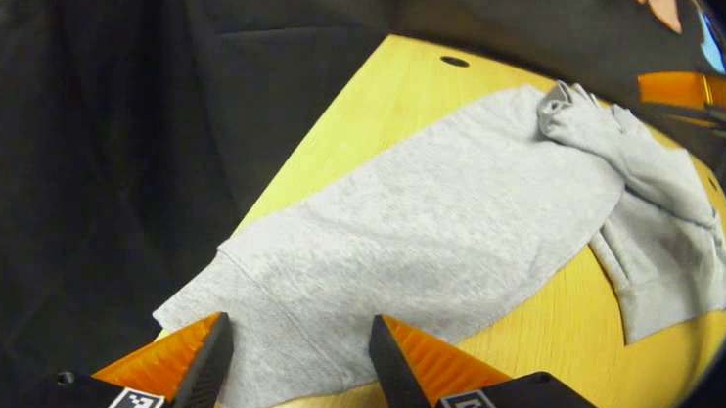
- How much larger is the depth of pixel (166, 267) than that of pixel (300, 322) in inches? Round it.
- approximately 13 inches
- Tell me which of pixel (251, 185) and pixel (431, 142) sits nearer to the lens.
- pixel (431, 142)
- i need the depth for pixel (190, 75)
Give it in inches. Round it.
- approximately 18 inches
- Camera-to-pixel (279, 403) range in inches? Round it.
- approximately 4 inches
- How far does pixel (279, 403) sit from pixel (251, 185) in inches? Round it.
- approximately 27 inches
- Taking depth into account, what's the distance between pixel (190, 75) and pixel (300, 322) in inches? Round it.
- approximately 20 inches
